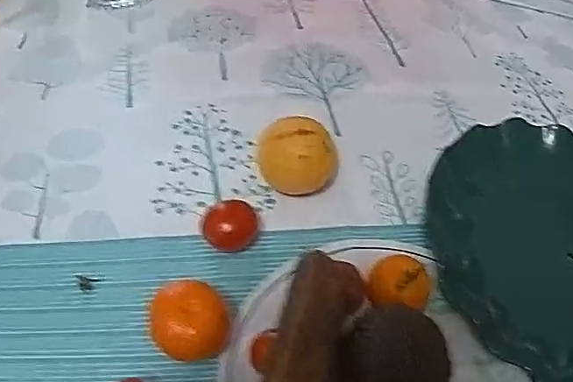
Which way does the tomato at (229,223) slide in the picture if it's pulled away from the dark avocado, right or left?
left
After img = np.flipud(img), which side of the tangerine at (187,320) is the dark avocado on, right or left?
right
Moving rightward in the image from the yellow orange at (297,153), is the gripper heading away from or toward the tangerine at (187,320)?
away from
